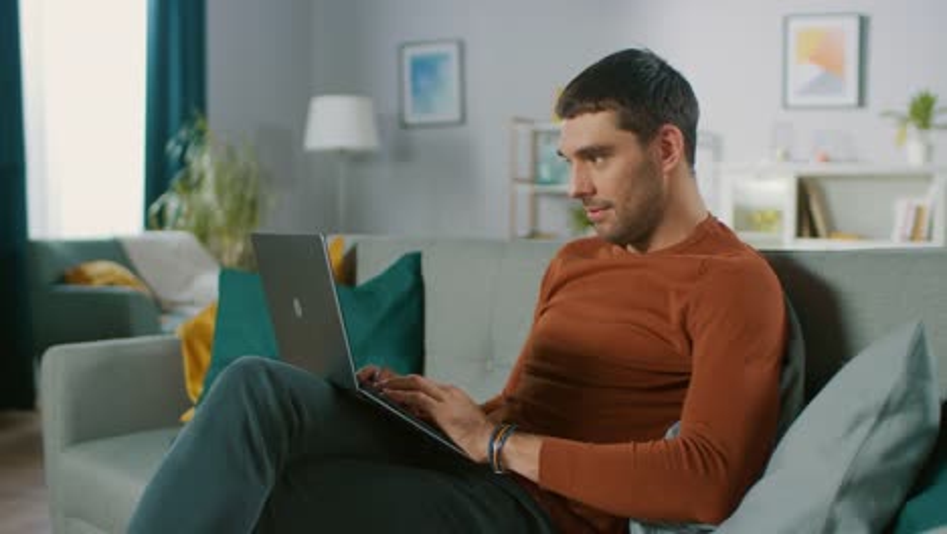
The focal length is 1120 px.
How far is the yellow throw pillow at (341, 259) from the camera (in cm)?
255.3
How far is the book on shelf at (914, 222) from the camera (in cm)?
516.0
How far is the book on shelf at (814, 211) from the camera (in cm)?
548.4
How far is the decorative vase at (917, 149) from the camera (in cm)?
525.4
